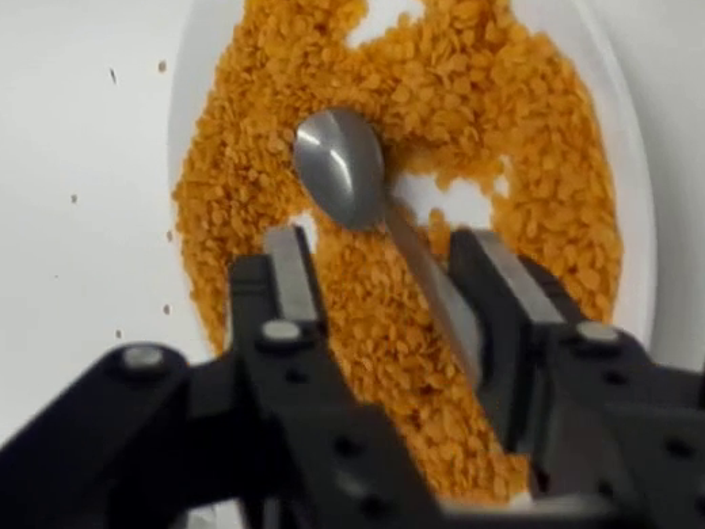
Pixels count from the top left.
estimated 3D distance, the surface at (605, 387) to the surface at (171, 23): 10.5 inches
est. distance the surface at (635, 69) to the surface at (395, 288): 3.4 inches
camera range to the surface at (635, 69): 8.0 inches
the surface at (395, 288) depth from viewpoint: 10.1 inches
